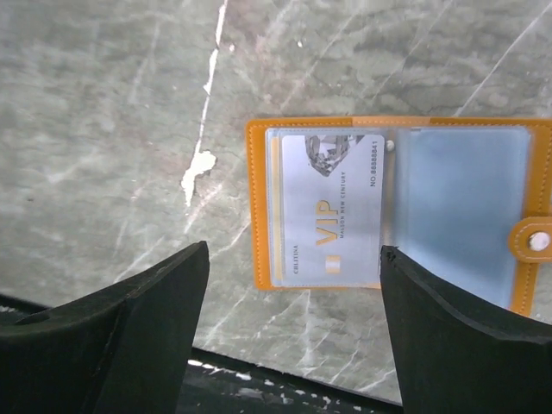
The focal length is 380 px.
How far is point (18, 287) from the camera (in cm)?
25.3
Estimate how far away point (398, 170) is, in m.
0.207
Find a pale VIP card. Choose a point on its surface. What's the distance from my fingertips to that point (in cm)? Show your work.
Where the fingertips would meet: at (291, 252), depth ~ 14.9 cm
Pale VIP card: at (330, 172), depth ~ 20.3 cm
Ahead = object depth - fingertip depth = 20.3 - 14.9 = 5.4 cm
Right of the fingertips ~ 1.9 cm
Down from the fingertips ~ -3.6 cm
Total distance = sqrt(ahead**2 + right**2 + down**2) = sqrt(5.4**2 + 1.9**2 + (-3.6)**2) = 6.8 cm
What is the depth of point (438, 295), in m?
0.091
